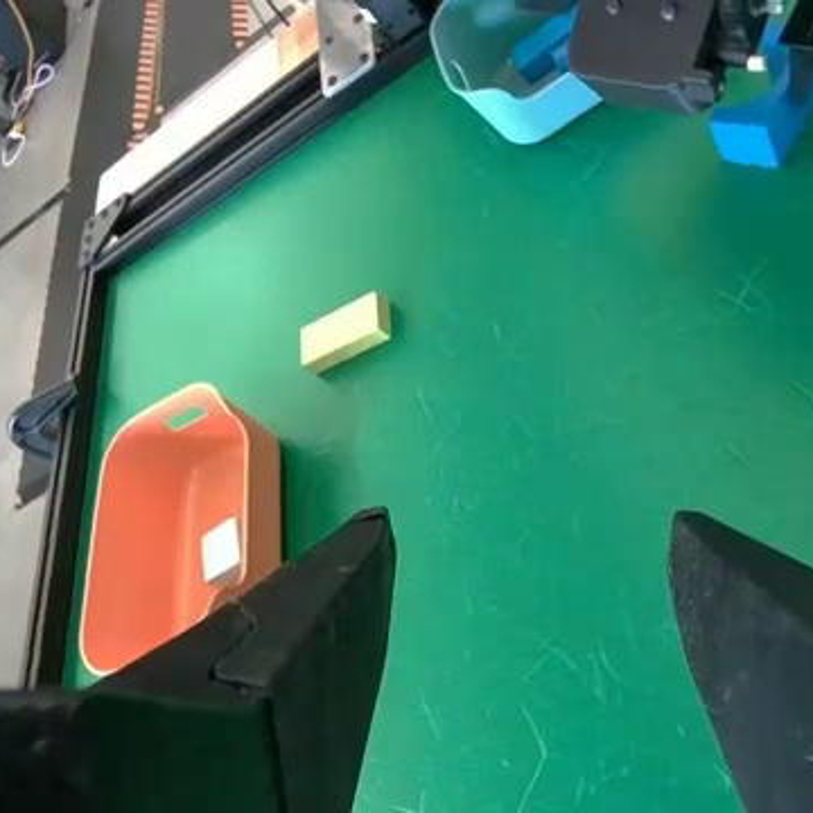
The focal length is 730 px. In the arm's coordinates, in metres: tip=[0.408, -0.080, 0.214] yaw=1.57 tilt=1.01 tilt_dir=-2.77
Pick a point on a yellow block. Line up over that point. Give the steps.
Yellow block: at (348, 330)
Where the gripper would land: (785, 730)
Error right in the image: about -0.197 m
Error up in the image: about 0.239 m
Image right, in the arm's axes = (cos(yaw), sin(yaw)) = (cos(1.57), sin(1.57)) = (0.001, 1.000)
Image up, in the arm's axes = (-sin(yaw), cos(yaw)) = (-1.000, 0.001)
Move = error right * image right + error up * image up = -0.197 * (0.001, 1.000) + 0.239 * (-1.000, 0.001) = (-0.239, -0.197) m
Goal = tip + move = (0.408, -0.080) + (-0.239, -0.197) = (0.169, -0.277) m
Distance to move = sqrt((-0.239)^2 + (-0.197)^2) = 0.310 m
Lined up before moving (within 0.02 m)? 0.310 >= 0.02, so no
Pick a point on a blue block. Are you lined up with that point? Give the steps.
Blue block: at (759, 125)
Where the gripper would land: (785, 730)
Error right in the image: about 0.052 m, after correcting for the viewing angle (in raw pixels, the point is left of the landing spot)
Error up in the image: about 0.241 m
Image right, in the arm's axes = (cos(yaw), sin(yaw)) = (cos(1.57), sin(1.57)) = (0.001, 1.000)
Image up, in the arm's axes = (-sin(yaw), cos(yaw)) = (-1.000, 0.001)
Move = error right * image right + error up * image up = 0.052 * (0.001, 1.000) + 0.241 * (-1.000, 0.001) = (-0.241, 0.052) m
Goal = tip + move = (0.408, -0.080) + (-0.241, 0.052) = (0.167, -0.028) m
Distance to move = sqrt((-0.241)^2 + 0.052^2) = 0.247 m
Lined up (within 0.02 m)? 0.247 >= 0.02, so no
